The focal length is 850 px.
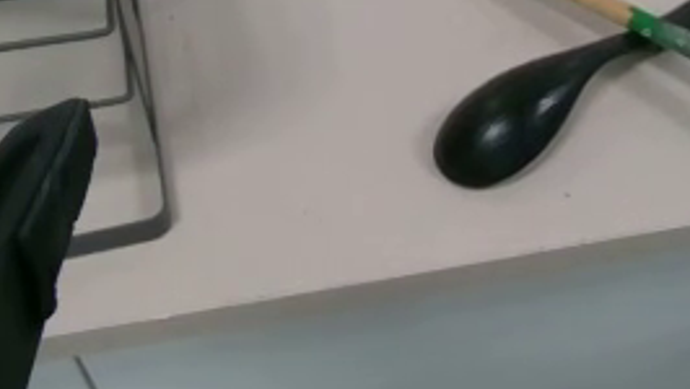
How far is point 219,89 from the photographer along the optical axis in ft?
1.180

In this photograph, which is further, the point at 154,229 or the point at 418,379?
the point at 418,379

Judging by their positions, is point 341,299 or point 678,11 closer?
point 341,299

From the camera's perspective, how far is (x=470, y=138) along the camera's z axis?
1.045ft

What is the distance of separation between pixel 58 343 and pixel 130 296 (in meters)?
0.028

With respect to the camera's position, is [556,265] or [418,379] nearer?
[556,265]

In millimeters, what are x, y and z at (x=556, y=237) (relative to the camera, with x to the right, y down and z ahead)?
(77, 16, 308)

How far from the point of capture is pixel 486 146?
31.7 centimetres

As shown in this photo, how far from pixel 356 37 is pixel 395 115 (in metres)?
0.051

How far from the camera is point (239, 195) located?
1.058 feet

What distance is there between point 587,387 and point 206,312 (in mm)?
256

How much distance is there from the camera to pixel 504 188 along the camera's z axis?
32.4cm

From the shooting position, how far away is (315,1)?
1.300 ft

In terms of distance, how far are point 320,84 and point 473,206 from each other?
88 millimetres

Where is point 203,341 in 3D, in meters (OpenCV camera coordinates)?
(-0.054, 0.056, 0.324)

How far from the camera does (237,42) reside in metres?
0.378

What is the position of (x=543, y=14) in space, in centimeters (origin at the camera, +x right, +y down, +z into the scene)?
(9.1, -8.3, 38.9)

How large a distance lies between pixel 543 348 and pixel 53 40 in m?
0.263

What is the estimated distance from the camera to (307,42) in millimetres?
377

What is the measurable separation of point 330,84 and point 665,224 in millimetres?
145

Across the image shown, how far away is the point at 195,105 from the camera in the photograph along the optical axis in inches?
13.90
